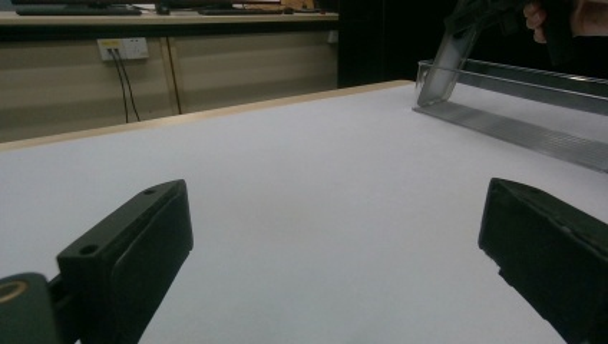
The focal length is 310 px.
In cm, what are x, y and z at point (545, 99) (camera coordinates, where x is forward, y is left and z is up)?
(34.5, -27.0, 8.1)

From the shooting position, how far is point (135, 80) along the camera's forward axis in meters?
1.318

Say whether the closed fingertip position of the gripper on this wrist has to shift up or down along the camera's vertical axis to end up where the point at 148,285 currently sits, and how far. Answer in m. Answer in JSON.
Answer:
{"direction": "down", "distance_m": 0.019}

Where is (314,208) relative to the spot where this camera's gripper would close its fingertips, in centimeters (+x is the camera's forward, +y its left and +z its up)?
(14.7, 0.1, -2.3)

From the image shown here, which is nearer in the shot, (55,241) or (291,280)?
(291,280)

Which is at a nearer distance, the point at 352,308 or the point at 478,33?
the point at 352,308

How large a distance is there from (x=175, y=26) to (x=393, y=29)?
95.4 cm

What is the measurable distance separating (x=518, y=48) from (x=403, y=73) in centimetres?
51.2

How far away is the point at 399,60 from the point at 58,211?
58.13 inches

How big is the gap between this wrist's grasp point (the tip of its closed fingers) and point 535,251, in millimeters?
62

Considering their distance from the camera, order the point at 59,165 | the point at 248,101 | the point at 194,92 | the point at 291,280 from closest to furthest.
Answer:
the point at 291,280 < the point at 59,165 < the point at 194,92 < the point at 248,101

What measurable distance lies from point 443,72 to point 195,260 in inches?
15.73

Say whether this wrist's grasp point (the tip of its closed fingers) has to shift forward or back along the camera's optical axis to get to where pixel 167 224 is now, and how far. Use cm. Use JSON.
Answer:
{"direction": "back", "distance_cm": 3.2}

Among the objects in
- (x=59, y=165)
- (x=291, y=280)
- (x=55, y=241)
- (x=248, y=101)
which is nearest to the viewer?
(x=291, y=280)

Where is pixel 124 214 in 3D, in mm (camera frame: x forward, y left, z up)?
(73, 43, -10)

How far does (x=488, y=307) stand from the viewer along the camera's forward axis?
0.180 m

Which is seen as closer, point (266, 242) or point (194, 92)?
point (266, 242)

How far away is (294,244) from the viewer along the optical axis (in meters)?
0.224

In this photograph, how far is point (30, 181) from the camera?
282 mm

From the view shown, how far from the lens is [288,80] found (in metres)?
1.778

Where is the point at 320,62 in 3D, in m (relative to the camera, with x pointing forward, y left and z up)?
(1.846, -0.095, 0.654)

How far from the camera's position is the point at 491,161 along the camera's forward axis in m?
0.344

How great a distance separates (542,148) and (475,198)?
0.543ft

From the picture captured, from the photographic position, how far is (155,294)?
0.247 ft

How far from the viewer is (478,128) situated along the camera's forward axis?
0.415m

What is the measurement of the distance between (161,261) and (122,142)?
0.328 m

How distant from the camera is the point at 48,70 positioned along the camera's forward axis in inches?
44.64
